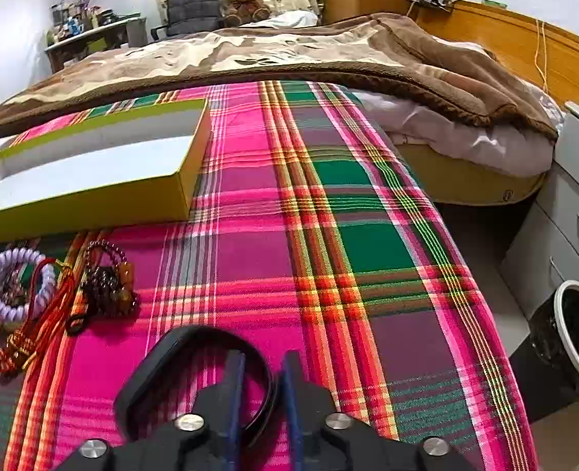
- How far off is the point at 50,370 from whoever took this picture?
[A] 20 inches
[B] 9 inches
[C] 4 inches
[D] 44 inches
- [C]
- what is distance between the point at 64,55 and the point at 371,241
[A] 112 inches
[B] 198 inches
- [A]
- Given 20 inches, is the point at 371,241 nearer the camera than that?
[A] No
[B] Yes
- [B]
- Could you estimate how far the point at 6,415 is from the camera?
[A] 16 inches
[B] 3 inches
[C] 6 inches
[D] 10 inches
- [B]
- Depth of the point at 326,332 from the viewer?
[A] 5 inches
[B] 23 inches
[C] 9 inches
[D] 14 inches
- [A]
